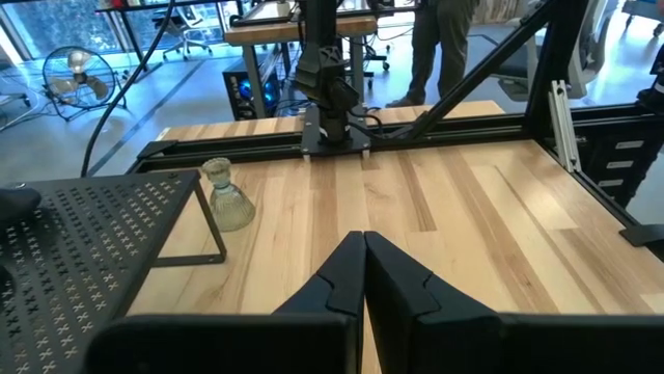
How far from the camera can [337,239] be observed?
459mm

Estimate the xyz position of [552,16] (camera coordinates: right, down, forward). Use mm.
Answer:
(324, -258, 492)

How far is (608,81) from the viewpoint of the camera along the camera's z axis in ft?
9.00

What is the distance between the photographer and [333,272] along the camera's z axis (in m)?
0.07

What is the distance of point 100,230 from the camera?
29.6 cm

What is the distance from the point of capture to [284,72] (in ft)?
9.15

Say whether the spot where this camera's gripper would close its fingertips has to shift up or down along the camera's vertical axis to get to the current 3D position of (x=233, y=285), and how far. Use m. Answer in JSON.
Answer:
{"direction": "down", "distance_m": 0.097}

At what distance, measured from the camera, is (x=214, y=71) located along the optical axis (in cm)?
411.6

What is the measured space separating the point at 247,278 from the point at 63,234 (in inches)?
7.61

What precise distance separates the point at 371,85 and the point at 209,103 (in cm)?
156.7

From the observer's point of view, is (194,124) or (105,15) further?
(105,15)

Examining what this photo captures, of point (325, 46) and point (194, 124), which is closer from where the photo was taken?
point (325, 46)

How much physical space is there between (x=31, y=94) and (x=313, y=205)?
456.6 centimetres

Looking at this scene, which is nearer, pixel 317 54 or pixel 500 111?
pixel 317 54

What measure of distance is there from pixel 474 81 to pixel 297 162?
33.7cm

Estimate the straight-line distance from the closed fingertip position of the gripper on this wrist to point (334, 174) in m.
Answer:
0.48

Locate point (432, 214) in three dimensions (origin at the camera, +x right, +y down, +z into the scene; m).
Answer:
(0.141, 0.035, 0.483)

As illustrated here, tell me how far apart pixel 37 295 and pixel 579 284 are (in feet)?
1.66

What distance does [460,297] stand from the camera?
2.52 inches

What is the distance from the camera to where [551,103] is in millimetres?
561

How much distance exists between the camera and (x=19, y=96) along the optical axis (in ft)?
11.28

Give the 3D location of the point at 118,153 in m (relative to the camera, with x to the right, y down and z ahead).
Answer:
(-1.665, -0.288, 2.578)

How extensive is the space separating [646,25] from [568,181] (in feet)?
15.06

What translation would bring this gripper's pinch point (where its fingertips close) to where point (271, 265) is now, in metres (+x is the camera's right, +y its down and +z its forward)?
(-0.091, 0.077, 0.322)

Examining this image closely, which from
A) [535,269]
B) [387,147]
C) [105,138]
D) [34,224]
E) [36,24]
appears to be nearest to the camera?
[34,224]

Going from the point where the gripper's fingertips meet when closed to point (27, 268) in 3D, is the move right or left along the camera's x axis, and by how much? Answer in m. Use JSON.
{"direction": "left", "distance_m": 0.254}

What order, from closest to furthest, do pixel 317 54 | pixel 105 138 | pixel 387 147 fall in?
1. pixel 317 54
2. pixel 387 147
3. pixel 105 138
